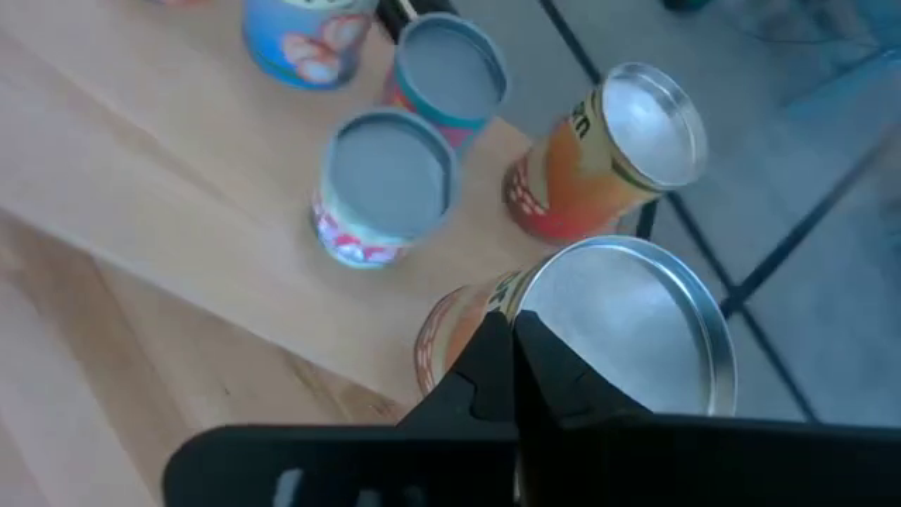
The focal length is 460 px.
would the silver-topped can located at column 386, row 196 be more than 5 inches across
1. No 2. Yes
1.
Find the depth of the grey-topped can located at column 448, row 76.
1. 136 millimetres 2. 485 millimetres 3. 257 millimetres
3.
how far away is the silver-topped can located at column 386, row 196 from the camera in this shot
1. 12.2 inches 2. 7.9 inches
2.
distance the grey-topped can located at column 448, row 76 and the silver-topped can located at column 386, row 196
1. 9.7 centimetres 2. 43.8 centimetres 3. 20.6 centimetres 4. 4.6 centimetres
1.
